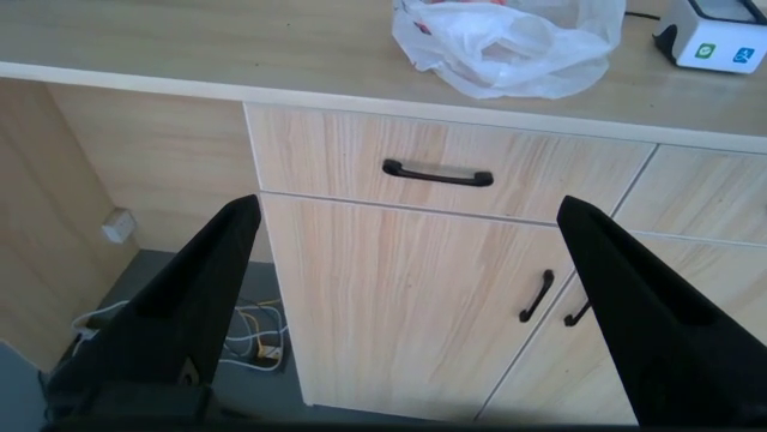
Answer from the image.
longest dimension the drawer
Round it.
43 cm.
